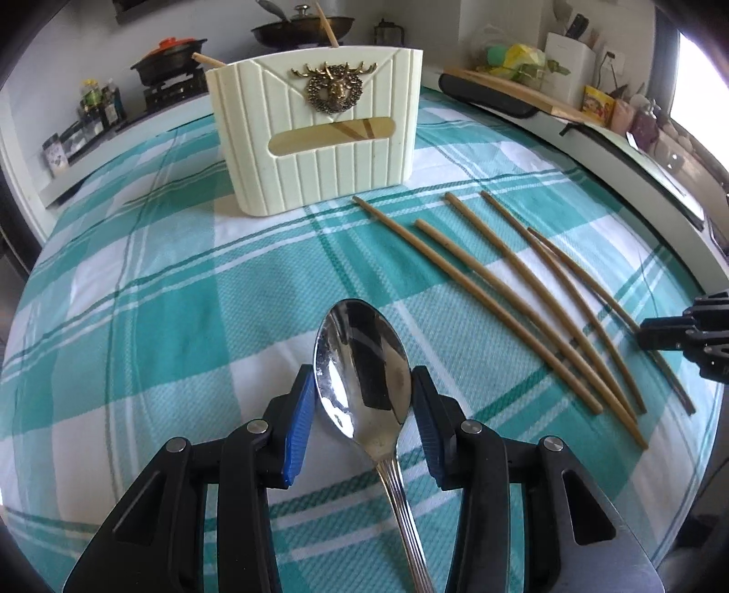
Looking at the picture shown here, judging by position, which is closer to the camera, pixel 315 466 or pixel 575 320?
pixel 315 466

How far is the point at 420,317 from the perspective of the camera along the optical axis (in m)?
0.153

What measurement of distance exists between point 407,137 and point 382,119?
0.098 feet

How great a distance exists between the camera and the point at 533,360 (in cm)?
13.4

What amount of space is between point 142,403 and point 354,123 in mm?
230

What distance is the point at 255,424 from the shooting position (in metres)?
0.077

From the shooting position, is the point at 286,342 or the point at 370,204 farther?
the point at 370,204

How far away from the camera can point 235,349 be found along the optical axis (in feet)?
0.458

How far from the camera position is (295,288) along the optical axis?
0.538 ft

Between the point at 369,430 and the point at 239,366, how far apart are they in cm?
7.5

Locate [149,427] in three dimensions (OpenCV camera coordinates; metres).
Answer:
(-0.114, 0.067, 0.108)

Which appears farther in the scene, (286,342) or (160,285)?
(160,285)

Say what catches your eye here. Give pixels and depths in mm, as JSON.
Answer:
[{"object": "steel spoon", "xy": [362, 365], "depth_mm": 110}, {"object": "checked cloth", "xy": [160, 319], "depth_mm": 150}, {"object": "cream holder", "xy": [315, 132], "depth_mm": 171}]

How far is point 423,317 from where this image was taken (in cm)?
15.3

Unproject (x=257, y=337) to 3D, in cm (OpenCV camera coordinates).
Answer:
(-5.6, 1.9, 14.4)

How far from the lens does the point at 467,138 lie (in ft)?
1.052

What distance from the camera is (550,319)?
15.1 centimetres

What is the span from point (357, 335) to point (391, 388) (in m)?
0.026
